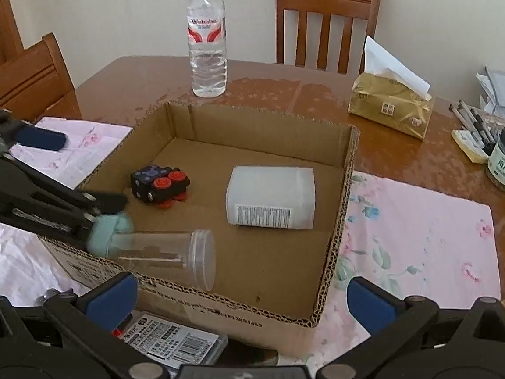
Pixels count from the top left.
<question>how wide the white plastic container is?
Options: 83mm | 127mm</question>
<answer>83mm</answer>
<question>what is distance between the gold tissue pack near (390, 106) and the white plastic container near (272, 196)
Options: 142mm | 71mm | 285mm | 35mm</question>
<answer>285mm</answer>
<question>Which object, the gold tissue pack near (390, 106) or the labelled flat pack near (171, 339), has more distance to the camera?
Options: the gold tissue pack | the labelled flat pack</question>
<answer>the gold tissue pack</answer>
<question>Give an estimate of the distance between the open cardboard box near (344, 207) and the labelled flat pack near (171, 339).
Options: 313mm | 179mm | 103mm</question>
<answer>179mm</answer>
